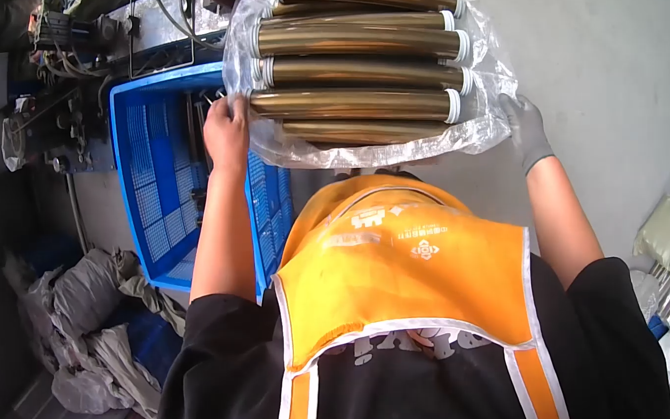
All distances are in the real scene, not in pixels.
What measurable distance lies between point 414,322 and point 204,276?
0.308 meters

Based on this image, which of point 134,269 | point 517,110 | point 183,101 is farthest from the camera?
point 134,269

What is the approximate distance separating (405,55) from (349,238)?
1.220 ft

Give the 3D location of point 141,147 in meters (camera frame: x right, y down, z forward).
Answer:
(-0.796, -0.228, 1.042)

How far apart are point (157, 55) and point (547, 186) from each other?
1.359m

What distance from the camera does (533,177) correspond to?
394 mm

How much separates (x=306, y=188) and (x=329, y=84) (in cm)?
87.9

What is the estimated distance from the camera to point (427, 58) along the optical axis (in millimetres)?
477

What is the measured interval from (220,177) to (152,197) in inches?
36.94

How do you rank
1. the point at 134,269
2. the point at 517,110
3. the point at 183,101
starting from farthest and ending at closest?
the point at 134,269 > the point at 183,101 > the point at 517,110

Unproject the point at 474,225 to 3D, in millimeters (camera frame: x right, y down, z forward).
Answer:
(142, 19, 288)

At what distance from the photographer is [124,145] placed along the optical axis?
93.6cm

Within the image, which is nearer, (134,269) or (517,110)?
(517,110)

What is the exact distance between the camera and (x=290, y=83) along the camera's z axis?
1.724 feet

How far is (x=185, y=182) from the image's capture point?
4.514ft

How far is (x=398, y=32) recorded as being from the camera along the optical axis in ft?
1.496

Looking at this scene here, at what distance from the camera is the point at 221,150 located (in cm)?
42.3

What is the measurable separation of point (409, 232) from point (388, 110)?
28.1 cm

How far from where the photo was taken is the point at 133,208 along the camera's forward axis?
1.005 metres

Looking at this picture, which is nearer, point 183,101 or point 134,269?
point 183,101

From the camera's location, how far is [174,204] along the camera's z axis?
132.0 centimetres

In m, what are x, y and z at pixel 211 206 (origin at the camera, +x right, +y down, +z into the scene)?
(-0.179, -0.001, 0.416)
